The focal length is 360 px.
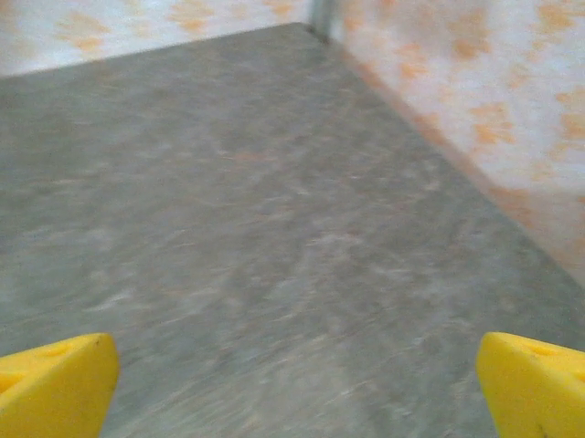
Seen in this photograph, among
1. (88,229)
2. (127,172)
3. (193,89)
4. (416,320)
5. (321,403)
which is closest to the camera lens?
(321,403)

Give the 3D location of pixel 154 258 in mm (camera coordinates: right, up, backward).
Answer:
(-119, -36, -301)

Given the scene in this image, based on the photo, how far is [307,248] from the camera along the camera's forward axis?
31.4 cm

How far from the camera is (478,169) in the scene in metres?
0.41

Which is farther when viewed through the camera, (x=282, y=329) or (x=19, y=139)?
(x=19, y=139)

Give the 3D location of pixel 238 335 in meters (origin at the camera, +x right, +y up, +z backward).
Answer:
(-0.043, -0.089, -0.265)

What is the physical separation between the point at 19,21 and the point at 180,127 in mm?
239

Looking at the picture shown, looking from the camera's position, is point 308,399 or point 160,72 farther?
point 160,72

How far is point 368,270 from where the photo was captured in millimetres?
303

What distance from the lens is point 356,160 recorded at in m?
0.39

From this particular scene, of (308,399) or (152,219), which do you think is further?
(152,219)

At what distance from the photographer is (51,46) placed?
455 millimetres

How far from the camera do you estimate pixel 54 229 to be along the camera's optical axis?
0.32 meters

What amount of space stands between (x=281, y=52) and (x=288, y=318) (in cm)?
40.1

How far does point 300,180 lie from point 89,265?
0.20 meters

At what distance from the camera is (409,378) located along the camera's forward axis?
0.825 feet

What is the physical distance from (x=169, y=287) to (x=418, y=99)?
0.38m

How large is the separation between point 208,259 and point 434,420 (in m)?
0.20

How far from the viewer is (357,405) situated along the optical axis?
0.785ft

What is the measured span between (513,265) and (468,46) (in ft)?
0.76

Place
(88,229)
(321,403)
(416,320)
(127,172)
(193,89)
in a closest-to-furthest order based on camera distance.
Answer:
(321,403), (416,320), (88,229), (127,172), (193,89)

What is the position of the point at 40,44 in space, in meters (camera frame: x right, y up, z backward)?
(-0.324, 0.218, -0.448)

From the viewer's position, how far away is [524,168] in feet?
1.18
